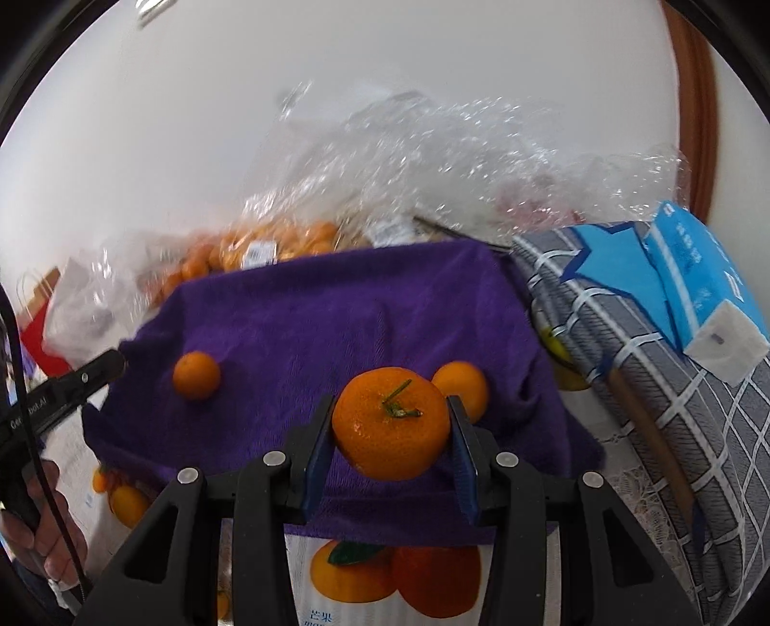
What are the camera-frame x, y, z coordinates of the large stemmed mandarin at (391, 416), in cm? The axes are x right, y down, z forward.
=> [0.0, 2.9, 9.4]
